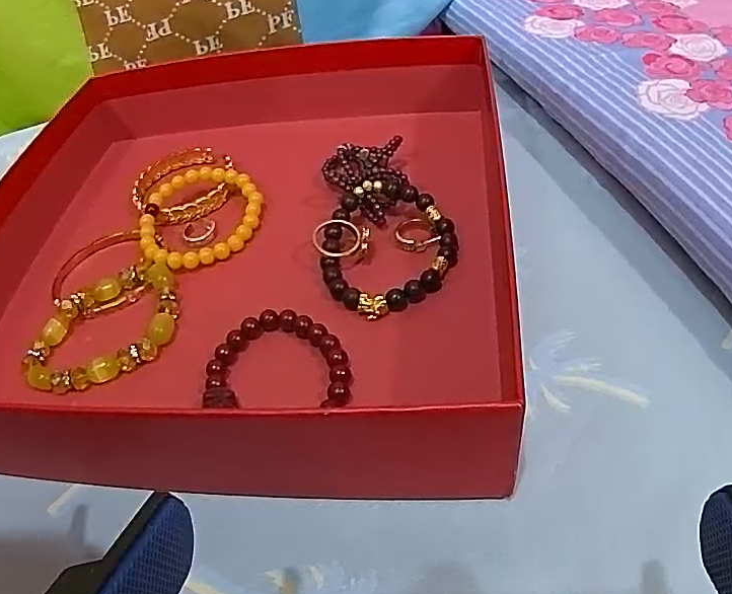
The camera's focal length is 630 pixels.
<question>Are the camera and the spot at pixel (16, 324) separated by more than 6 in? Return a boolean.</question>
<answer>true</answer>
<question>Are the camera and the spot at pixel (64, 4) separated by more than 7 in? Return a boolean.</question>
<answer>true</answer>
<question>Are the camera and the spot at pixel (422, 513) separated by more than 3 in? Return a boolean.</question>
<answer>true</answer>
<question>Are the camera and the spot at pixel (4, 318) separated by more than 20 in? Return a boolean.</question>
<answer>false</answer>
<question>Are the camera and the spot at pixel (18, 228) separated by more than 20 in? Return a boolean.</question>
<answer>false</answer>
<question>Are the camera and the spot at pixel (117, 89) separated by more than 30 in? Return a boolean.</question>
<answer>false</answer>
